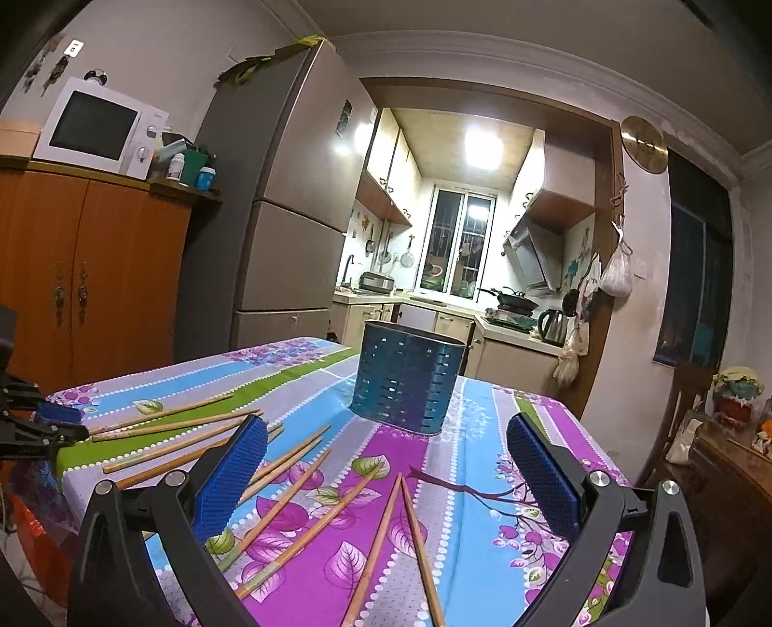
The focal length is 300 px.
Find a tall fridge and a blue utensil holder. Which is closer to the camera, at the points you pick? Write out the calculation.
Tall fridge: at (261, 257), depth ≈ 85.1 cm
Blue utensil holder: at (408, 369), depth ≈ 40.6 cm
Comparison: 40.6 < 85.1
Closer to the camera: blue utensil holder
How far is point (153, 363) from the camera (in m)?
0.772
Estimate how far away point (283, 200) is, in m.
0.856
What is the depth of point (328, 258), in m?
1.212
